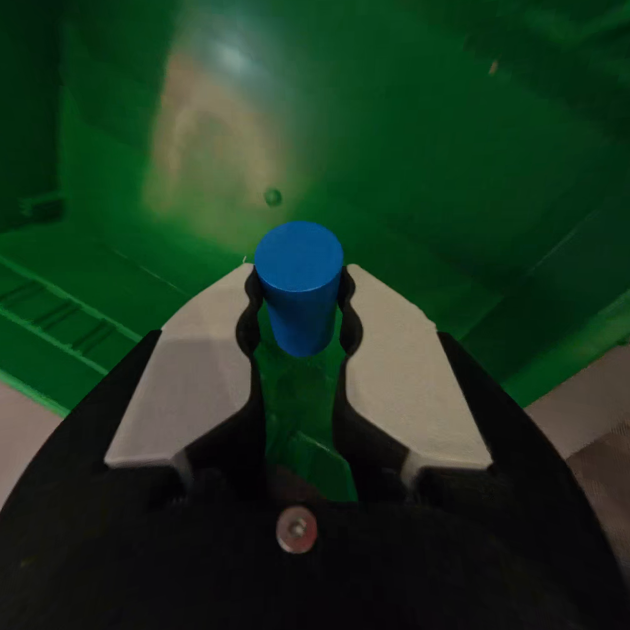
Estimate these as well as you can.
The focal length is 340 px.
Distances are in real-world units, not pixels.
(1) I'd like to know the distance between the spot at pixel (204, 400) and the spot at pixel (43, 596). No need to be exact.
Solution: 4 cm
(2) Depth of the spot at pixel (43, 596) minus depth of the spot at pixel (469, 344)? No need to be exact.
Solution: -15 cm
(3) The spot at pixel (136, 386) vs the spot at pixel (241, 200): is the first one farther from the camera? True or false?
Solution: False
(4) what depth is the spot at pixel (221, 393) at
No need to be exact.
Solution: 7 cm
